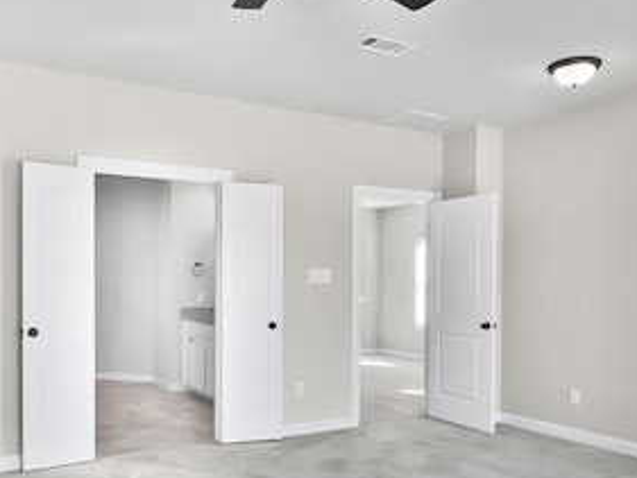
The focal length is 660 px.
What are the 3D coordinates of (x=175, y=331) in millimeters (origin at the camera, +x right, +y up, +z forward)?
(-1748, -1176, 8035)

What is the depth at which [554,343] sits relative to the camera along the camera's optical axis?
543 centimetres

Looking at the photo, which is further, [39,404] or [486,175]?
[486,175]

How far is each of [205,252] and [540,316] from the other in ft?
14.0

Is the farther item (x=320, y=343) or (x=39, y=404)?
(x=320, y=343)

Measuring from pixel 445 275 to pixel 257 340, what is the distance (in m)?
1.88

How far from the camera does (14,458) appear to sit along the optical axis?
429cm

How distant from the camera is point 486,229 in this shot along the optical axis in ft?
18.3

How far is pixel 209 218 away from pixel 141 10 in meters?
4.64

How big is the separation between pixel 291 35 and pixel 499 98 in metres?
1.96

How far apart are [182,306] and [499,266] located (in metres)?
3.93

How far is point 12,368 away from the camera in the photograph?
4.38m

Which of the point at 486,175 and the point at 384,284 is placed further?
the point at 384,284

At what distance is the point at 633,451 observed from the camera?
15.1 ft

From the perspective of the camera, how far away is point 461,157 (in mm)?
6207

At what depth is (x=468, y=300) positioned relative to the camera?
224 inches

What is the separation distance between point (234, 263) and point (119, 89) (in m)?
1.48

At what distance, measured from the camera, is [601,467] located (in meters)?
4.26

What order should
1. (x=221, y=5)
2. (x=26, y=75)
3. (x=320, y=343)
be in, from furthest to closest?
(x=320, y=343)
(x=26, y=75)
(x=221, y=5)

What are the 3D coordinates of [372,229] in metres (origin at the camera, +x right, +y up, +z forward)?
(1.03, 0.10, 12.41)

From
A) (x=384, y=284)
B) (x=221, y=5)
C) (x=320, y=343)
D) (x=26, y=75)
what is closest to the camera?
(x=221, y=5)

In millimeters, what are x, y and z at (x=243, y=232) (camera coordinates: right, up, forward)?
(-583, 22, 5268)

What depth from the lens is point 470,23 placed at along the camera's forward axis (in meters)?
3.92
